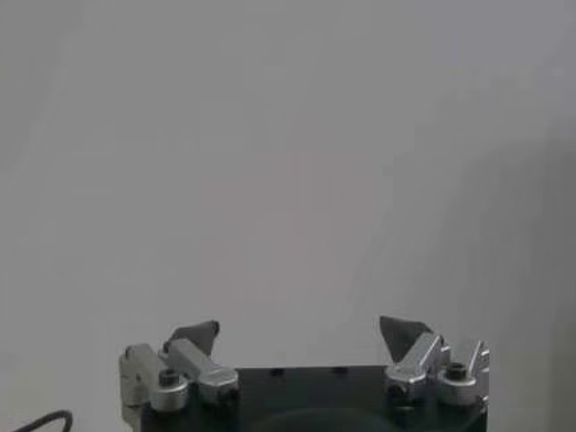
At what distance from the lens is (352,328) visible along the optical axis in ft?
1.65

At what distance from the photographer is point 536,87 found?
1.847 feet

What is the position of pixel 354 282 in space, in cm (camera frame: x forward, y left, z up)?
(50.9, -7.7, -7.8)

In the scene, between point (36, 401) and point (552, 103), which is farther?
point (552, 103)

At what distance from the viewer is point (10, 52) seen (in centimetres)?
49.9

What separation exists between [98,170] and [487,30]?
503 millimetres

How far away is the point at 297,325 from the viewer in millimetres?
497

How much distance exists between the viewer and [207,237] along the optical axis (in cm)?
49.7

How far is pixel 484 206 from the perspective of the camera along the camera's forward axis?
538 millimetres

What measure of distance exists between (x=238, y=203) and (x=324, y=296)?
0.14 m

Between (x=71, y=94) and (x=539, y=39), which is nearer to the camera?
(x=71, y=94)

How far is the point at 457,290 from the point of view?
0.52 meters

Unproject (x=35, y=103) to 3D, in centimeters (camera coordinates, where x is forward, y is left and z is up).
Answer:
(49.7, 28.4, 12.6)

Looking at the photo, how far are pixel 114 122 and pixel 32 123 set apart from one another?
89 mm

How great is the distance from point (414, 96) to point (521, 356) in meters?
0.34

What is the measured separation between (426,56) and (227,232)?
1.065 feet

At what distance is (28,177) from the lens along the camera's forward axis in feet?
1.60

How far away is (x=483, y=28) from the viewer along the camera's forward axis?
1.840 ft

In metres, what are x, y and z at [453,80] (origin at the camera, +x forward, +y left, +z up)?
(0.550, -0.205, 0.166)

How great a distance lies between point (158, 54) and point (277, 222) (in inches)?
9.36
